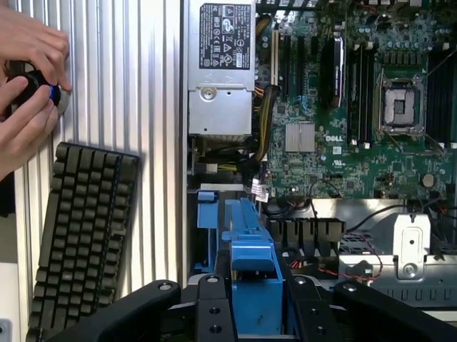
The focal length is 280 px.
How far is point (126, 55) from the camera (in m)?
0.443
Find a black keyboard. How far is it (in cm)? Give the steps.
Pixel: (89, 210)
Endpoints: (42, 241), (121, 254)
Size in the image = √((121 - 42)² + (254 - 241)²) = 80 px
Real size ≈ 12.0 cm
Distance = focal length × real size / size in the image = 280 × 12.0 / 80 = 42.0 cm
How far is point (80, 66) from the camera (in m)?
0.443
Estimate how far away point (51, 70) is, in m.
0.399
